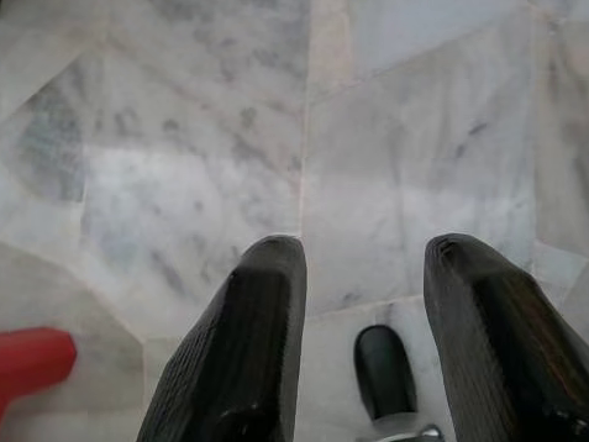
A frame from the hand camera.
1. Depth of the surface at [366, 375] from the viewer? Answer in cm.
63.1
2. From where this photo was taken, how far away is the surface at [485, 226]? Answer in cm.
65.8
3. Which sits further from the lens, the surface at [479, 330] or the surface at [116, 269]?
surface at [116, 269]
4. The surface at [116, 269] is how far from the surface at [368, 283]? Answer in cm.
34.9
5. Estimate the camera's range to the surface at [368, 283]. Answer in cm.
66.8
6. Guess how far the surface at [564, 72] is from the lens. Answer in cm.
67.5
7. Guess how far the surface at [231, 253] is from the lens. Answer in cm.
69.9
